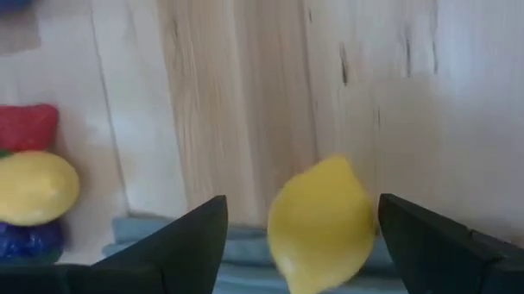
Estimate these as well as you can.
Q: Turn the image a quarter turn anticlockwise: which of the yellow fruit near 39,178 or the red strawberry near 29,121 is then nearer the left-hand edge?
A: The red strawberry
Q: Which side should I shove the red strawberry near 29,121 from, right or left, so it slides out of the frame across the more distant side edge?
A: Left
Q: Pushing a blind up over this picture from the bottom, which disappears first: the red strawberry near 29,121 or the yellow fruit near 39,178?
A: The yellow fruit
